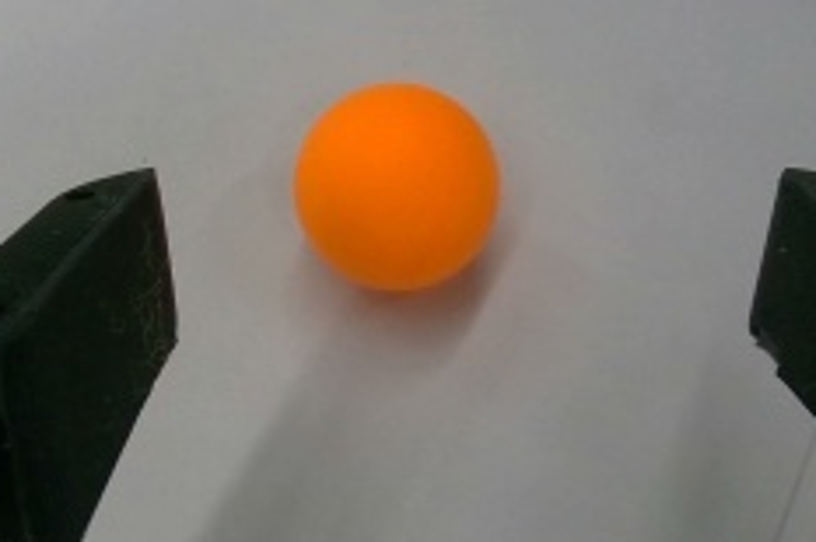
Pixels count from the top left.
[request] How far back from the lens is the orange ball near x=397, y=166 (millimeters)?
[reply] 131 mm
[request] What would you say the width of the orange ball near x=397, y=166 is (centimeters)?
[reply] 3.7 cm
